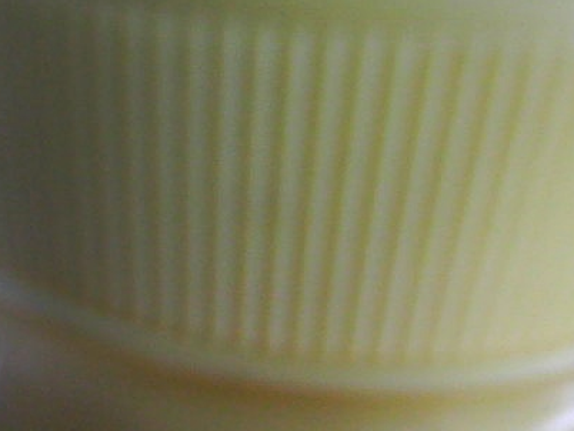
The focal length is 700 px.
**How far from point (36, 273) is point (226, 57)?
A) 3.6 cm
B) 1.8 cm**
A

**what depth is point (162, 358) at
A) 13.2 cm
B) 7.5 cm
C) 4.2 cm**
B

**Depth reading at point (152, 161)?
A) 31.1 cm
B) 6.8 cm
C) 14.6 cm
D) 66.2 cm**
B

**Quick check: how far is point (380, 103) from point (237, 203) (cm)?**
2.0 cm.

